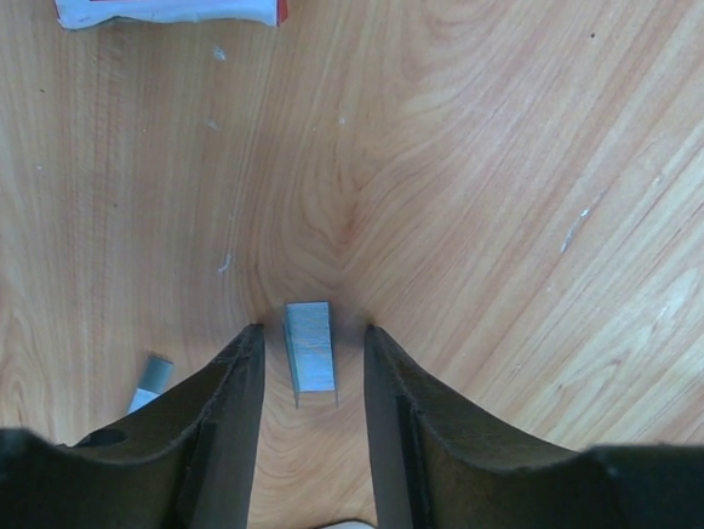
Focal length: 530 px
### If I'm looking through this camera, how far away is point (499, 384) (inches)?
approximately 6.5 in

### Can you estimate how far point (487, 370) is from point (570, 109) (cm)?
approximately 8.0 cm

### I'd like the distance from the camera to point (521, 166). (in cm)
approximately 12.2 cm

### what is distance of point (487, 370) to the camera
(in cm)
approximately 16.1 cm

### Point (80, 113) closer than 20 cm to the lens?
yes

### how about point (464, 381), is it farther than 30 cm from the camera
no

